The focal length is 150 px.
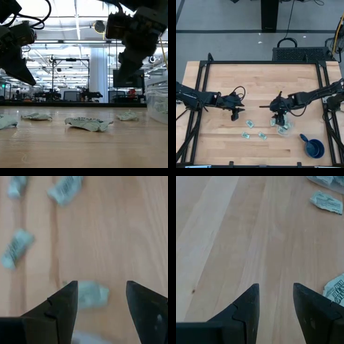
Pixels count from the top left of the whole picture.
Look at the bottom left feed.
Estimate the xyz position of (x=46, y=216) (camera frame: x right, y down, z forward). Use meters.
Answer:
(-0.054, -0.062, 0.215)

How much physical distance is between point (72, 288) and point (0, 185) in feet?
0.80

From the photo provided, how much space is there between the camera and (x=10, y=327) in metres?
0.03

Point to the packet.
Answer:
(92, 293)

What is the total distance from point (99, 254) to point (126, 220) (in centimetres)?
5.5

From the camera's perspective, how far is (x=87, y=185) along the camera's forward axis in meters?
0.21

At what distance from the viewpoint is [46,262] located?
0.20 metres

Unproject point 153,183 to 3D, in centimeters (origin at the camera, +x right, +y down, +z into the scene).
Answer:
(9.0, -9.8, 18.9)

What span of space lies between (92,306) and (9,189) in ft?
0.71

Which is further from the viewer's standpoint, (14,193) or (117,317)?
(14,193)

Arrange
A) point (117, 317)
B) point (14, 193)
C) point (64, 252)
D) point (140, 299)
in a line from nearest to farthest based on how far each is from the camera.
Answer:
point (140, 299)
point (117, 317)
point (64, 252)
point (14, 193)

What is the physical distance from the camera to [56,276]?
0.20 m

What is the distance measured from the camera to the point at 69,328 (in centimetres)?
8.0

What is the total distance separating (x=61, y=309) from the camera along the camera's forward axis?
0.06 metres

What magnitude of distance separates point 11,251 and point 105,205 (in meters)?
0.15

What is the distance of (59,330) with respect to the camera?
62 mm

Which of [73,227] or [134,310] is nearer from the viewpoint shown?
[134,310]

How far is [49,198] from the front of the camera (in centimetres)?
21.9
